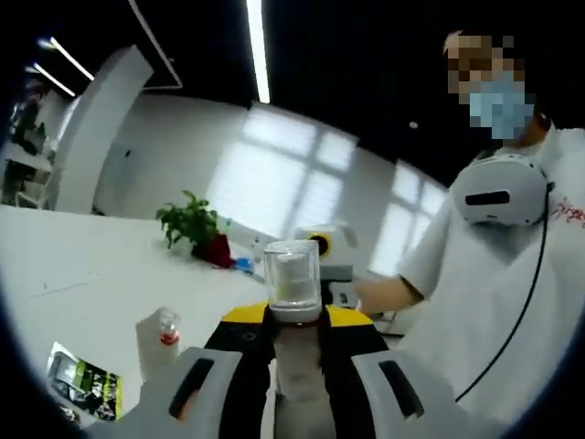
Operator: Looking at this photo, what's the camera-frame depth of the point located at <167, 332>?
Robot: 0.21 metres
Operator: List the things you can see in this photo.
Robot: A clear container held in a gripper, a leafy green plant, a small clear bottle, a dark printed packet, a white table, windows, and a person wearing a face mask.
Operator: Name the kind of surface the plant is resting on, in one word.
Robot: Table
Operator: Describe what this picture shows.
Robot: A black, yellow and grey gripper holds a clear container beside a white table, while a person in a white shirt and a blue face mask stands to the right with a white headset hanging at their chest.
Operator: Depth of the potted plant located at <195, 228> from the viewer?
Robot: 0.91 metres
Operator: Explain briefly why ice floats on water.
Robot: Ice floats because water expands as it freezes, making ice less dense than liquid water.
